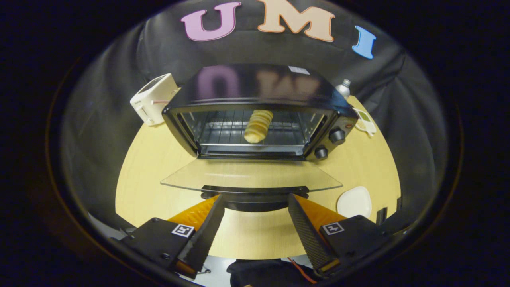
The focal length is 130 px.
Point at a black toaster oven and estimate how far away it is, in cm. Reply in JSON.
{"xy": [255, 91], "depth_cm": 18.7}
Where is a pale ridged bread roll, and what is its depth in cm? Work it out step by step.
Location: (258, 126)
Edge pixels: (248, 122), (268, 129)
Size in pixels = sqrt((268 - 248)**2 + (129 - 122)**2) = 21 px
Actual size ~ 4.6 cm
Depth = focal length * actual size / size in pixels = 130 * 4.6 / 21 = 28.5 cm
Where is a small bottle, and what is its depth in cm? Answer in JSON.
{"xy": [343, 88], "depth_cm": 34.3}
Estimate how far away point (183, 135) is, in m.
0.231
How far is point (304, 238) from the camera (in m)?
0.076
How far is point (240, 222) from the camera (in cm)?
23.6
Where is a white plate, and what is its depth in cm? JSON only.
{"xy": [354, 202], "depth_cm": 26.2}
